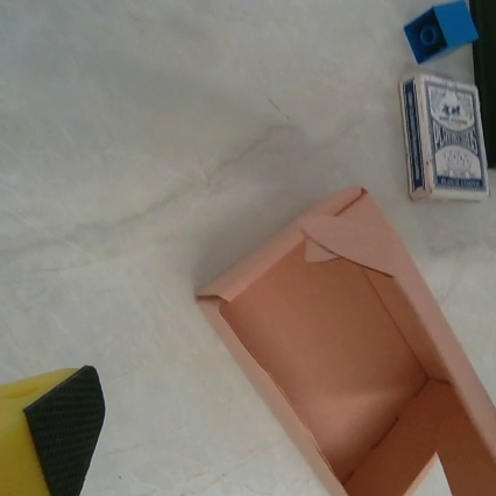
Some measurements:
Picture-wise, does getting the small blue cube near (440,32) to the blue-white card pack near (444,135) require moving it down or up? down
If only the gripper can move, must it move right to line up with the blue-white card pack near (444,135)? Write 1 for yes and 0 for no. 1
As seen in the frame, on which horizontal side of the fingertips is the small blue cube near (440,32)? right
